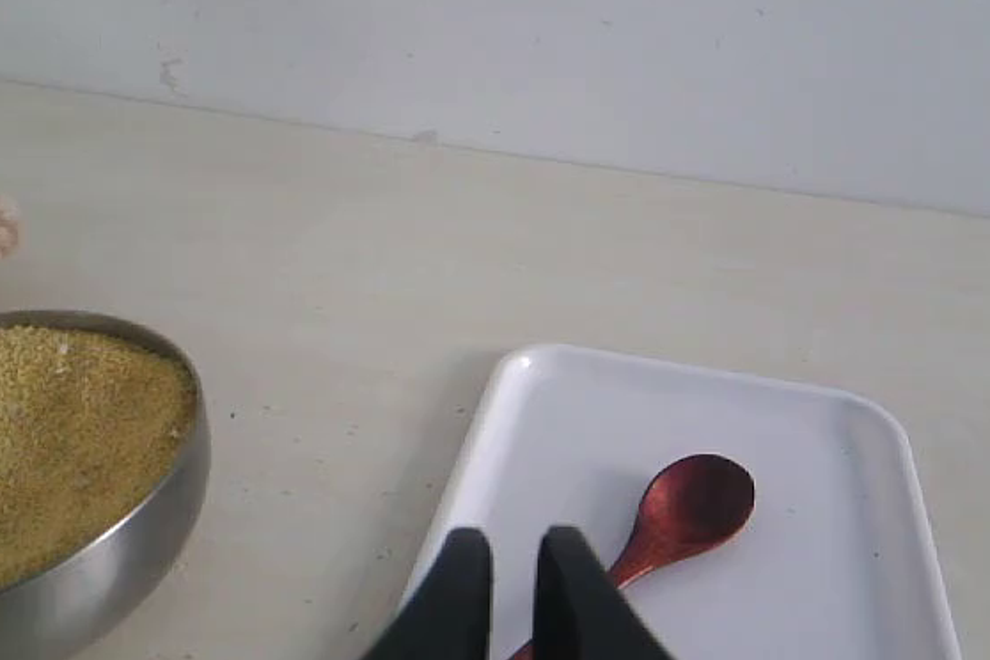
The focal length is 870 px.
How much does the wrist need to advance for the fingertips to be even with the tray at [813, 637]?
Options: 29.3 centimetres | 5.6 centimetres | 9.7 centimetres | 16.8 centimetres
16.8 centimetres

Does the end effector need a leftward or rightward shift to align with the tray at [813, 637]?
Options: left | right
right

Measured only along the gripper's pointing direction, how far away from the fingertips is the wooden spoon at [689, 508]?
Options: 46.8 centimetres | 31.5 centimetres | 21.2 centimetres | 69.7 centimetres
21.2 centimetres

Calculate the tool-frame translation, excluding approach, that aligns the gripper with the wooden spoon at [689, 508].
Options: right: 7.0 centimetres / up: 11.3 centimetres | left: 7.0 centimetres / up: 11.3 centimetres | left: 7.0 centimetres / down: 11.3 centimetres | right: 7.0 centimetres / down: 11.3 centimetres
right: 7.0 centimetres / down: 11.3 centimetres

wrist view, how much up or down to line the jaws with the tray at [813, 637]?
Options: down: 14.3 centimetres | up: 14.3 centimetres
down: 14.3 centimetres

